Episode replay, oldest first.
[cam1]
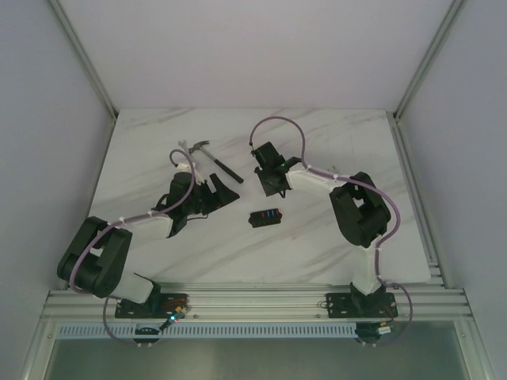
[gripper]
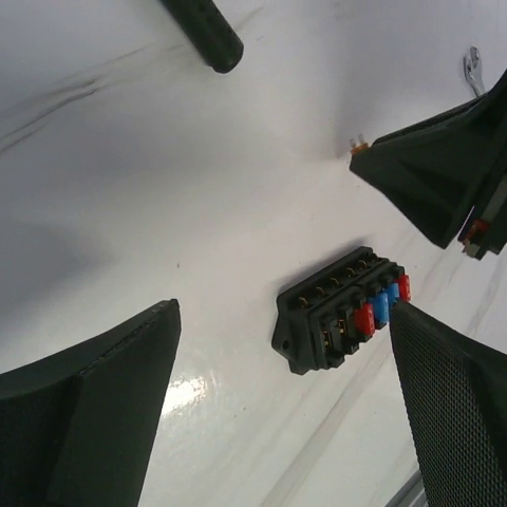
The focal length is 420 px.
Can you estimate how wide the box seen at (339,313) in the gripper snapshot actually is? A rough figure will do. 51 mm
